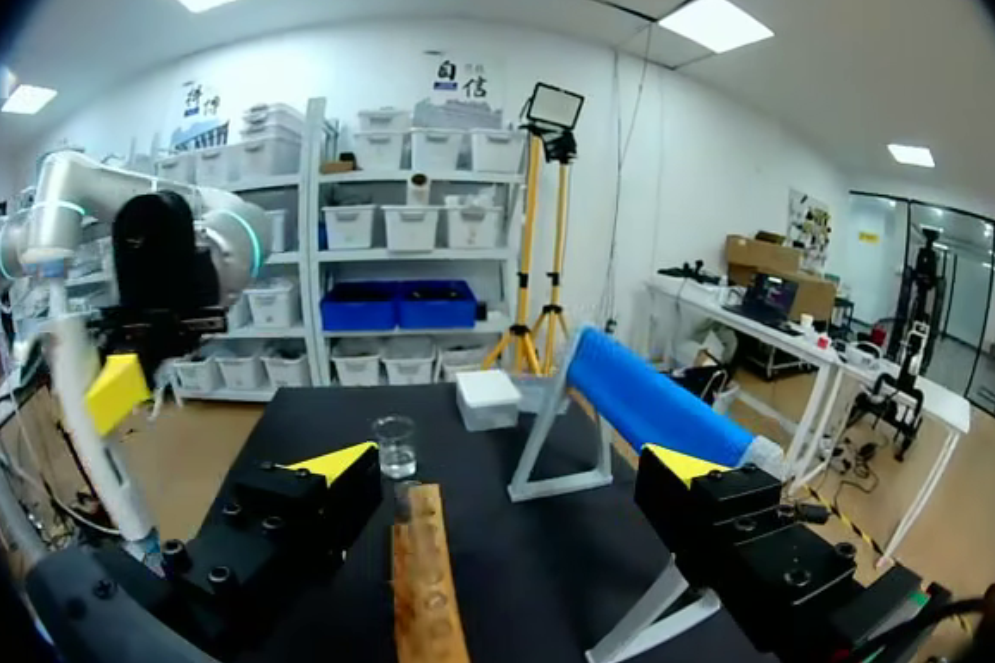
From the camera's point of view, is the rack or the white box farther away? Answer: The white box, by depth.
how wide is the white box, more than 8cm? Answer: yes
